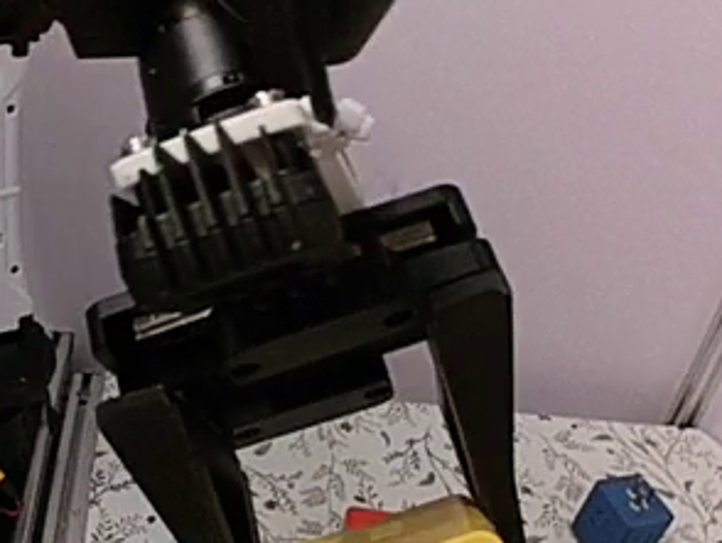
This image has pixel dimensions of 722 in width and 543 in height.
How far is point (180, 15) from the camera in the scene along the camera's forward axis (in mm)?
257

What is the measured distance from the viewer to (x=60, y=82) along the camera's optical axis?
0.705m

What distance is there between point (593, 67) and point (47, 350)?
55.6 centimetres

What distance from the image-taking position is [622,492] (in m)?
0.693

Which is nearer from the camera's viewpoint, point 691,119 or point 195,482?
point 195,482

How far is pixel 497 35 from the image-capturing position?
75.1cm

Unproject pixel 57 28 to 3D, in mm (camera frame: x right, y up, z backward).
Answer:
(-260, 218, -681)

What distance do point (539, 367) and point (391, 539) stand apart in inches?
31.02

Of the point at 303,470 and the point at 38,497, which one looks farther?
the point at 303,470

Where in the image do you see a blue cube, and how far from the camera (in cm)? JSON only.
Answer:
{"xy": [622, 522], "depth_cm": 66.4}

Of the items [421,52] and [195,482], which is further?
[421,52]

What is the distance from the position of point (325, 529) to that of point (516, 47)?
46.5 cm

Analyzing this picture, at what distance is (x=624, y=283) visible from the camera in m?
0.900

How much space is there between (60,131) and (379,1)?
57.9 cm

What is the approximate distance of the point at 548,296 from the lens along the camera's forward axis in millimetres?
890

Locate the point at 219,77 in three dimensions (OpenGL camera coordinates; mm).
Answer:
(-40, 57, -238)

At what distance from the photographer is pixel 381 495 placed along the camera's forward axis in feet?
2.335

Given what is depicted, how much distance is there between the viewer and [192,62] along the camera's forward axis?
0.806 feet
